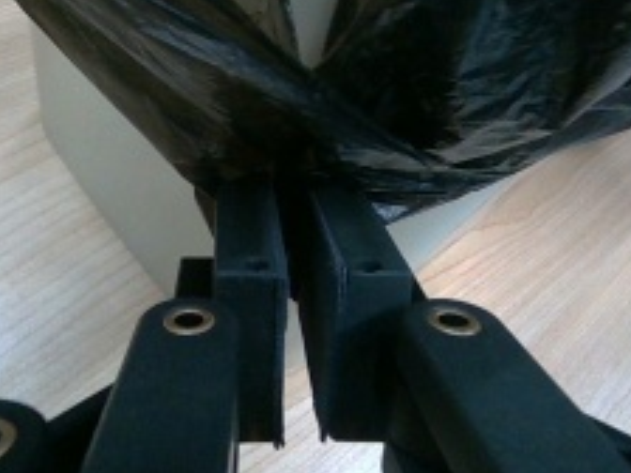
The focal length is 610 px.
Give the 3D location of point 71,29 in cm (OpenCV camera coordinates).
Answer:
(-4.2, -3.6, 9.9)

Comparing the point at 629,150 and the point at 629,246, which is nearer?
the point at 629,246

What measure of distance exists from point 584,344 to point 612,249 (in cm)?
5.4

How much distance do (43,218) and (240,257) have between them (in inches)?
5.51

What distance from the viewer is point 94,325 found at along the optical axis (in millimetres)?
183

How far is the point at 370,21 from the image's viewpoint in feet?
0.276

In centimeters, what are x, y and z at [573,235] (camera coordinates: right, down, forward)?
(10.5, -0.1, 27.2)

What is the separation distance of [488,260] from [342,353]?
7.12 inches

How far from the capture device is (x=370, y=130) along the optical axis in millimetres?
91

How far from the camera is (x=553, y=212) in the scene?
10.87 inches

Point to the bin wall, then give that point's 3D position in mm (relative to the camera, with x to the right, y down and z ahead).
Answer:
(114, 150), at (-59, -25, 171)

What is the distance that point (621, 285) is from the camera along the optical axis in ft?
0.875

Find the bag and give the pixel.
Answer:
(536, 12)

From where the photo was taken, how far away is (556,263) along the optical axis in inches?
10.27

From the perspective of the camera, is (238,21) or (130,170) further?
(130,170)

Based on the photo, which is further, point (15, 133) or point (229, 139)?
point (15, 133)

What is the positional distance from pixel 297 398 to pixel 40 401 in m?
0.077

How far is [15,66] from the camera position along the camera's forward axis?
221mm

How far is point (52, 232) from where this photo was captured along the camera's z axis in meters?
0.193
